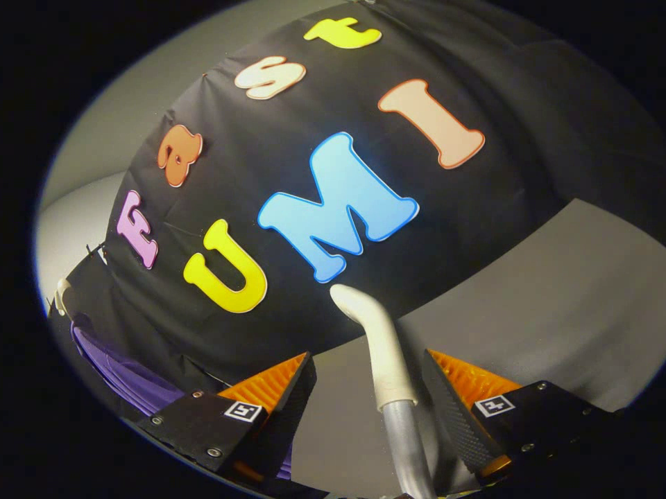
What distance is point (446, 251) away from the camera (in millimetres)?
529

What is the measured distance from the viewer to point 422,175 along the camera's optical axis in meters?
0.474

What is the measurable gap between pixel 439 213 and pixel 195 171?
71.1cm

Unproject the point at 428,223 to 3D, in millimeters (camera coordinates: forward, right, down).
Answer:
(512, 228, -74)

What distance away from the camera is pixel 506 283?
0.196 metres

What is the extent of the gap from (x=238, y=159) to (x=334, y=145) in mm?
267

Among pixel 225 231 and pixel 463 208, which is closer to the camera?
pixel 463 208

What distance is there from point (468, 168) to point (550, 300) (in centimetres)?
43.7

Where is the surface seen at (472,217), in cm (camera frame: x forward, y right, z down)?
(48.7, 34.3, -9.5)

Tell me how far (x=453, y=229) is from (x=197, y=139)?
2.637ft

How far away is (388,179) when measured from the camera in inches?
19.40

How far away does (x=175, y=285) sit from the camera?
2.264 feet

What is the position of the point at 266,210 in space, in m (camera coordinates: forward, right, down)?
(0.574, -0.178, -0.118)

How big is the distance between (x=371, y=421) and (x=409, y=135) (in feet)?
1.966

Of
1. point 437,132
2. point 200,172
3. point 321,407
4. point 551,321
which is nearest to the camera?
point 551,321

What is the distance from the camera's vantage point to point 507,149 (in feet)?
1.303

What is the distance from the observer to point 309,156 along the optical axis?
505 mm

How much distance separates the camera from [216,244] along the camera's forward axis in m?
0.633

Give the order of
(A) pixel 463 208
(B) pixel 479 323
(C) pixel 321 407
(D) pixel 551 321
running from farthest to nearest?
(A) pixel 463 208 → (C) pixel 321 407 → (B) pixel 479 323 → (D) pixel 551 321

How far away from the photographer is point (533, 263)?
18.2 cm

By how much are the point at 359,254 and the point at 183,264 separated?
601 mm

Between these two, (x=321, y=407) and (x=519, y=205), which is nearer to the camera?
(x=321, y=407)

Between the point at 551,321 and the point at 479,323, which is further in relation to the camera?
the point at 479,323
